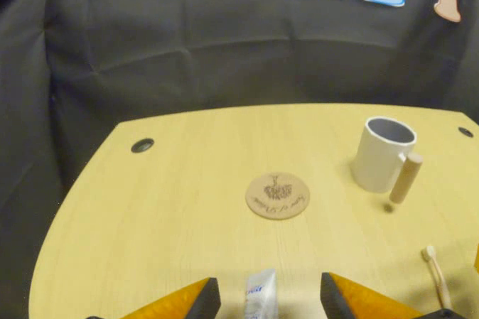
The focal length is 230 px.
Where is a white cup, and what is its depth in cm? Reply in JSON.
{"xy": [383, 154], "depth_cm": 28.8}
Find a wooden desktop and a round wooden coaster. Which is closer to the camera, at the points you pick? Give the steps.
Wooden desktop: at (175, 229), depth ≈ 29.6 cm
Round wooden coaster: at (277, 195), depth ≈ 33.3 cm
Comparison: 29.6 < 33.3
Answer: wooden desktop
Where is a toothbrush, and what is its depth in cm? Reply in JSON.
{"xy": [436, 275], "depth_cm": 21.7}
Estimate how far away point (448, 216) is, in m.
0.283
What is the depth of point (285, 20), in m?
0.563
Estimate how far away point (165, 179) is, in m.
0.372
